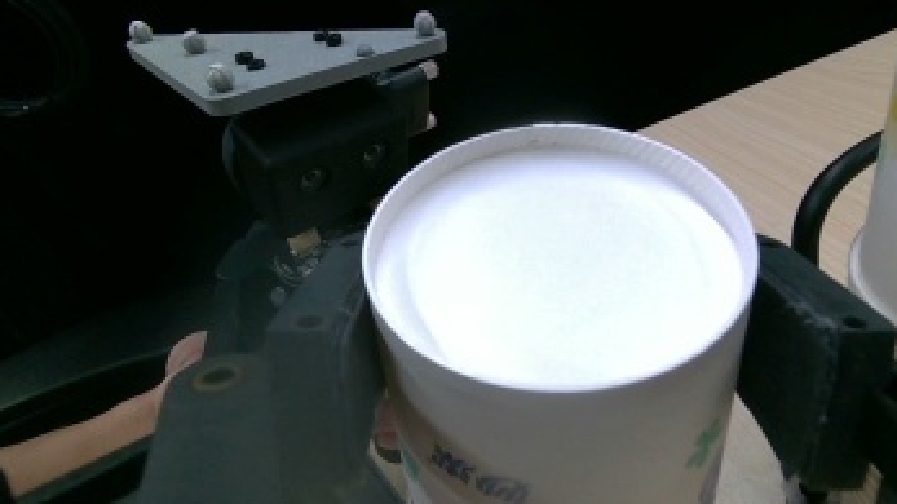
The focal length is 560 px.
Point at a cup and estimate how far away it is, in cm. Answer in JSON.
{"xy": [562, 252], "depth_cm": 8.3}
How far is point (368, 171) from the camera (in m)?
0.17
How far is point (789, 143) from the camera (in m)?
0.40
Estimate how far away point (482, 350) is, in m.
0.07
